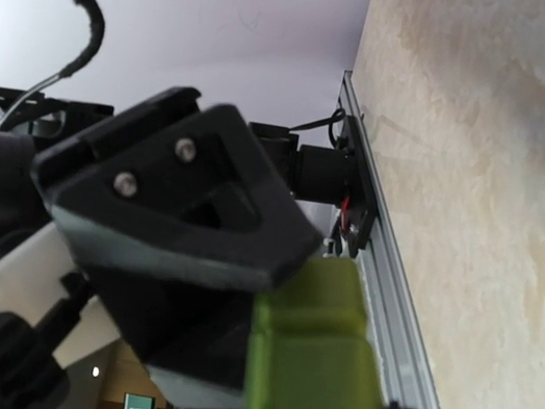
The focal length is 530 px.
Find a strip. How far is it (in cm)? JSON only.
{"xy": [311, 348], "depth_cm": 9.5}
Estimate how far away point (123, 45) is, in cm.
72.8
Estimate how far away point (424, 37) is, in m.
0.427
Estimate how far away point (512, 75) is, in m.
0.272
